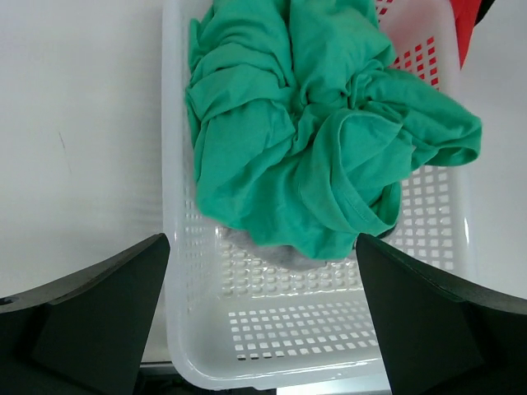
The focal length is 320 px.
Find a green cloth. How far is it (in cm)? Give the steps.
Location: (310, 132)
Endpoints: (191, 129), (480, 129)
Size in the image = 480 - 191 = 289 px
Real size ≈ 24.6 cm
Distance = focal length · real size / size in the image = 320 · 24.6 / 289 = 27.2 cm
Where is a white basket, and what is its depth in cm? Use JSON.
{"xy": [251, 322], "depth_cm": 30.8}
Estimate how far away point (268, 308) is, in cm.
33.5
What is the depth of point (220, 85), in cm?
24.7
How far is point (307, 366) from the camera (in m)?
0.250
